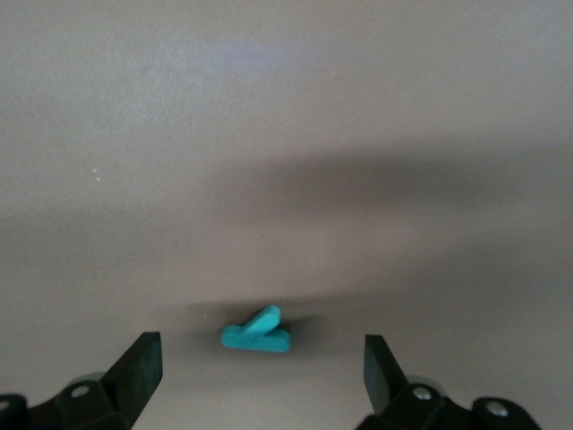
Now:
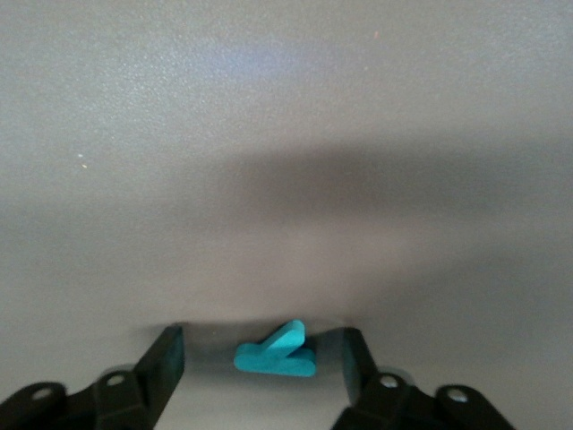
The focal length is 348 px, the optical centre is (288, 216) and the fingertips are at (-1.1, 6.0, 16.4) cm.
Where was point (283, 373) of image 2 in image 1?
[261, 349]
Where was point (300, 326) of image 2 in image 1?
[276, 310]
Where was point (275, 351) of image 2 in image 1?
[254, 331]
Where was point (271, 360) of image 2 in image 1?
[251, 338]
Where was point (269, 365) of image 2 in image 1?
[250, 343]
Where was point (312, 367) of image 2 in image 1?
[285, 344]
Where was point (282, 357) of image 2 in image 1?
[260, 336]
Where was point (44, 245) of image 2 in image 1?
[64, 243]
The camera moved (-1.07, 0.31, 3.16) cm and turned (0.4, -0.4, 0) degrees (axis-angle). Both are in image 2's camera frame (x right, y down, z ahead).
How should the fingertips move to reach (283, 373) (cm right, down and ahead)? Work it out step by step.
Same point in image 1: (261, 349)
Lens distortion: small
With the camera's turn undone = (261, 349) rotated by (-0.4, 0.4, 0) degrees = (263, 352)
Shift in y = 352 − 373 = -21 px
Pixels from centre = 352 − 216 = 136 px
Depth = (focal length × move down − pixels from centre × move ahead) ÷ shift = (348 × 0.31 − 136 × 3.16) ÷ (-21) = (107.88 − 429.76) ÷ (-21) = -321.88 ÷ (-21) = 15.3 cm
Right of the camera = (x − centre x) × depth ÷ focal length = (283 − 288) × 15.3 ÷ 348 = -0.2 cm
Down from the camera = (y − centre y) × depth ÷ focal length = (373 − 216) × 15.3 ÷ 348 = 6.9 cm
Offset = (right, down, depth) − fingertips = (-0.2, 6.9, 15.3) − (-1.1, 6.0, 16.4) = (0.9, 0.9, -1.1) cm
Between the fingers? yes
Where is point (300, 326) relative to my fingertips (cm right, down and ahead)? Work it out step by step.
Same point in image 1: (276, 310)
Lens distortion: small
With the camera's turn undone = (276, 310) rotated by (-0.4, 0.4, 0) degrees = (278, 313)
Shift in x = 278 − 300 = -22 px
Pixels from centre = 278 − 288 = -10 px
Depth = (focal length × move right − pixels from centre × move ahead) ÷ shift = (348 × (-1.07) − (-10) × 3.16) ÷ (-22) = (-372.36 − (-31.6)) ÷ (-22) = -340.76 ÷ (-22) = 15.5 cm
Right of the camera = (x − centre x) × depth ÷ focal length = (300 − 288) × 15.5 ÷ 348 = 0.5 cm
Down from the camera = (y − centre y) × depth ÷ focal length = (326 − 216) × 15.5 ÷ 348 = 4.9 cm
Offset = (right, down, depth) − fingertips = (0.5, 4.9, 15.5) − (-1.1, 6.0, 16.4) = (1.6, -1.1, -0.9) cm
Between the fingers? maybe
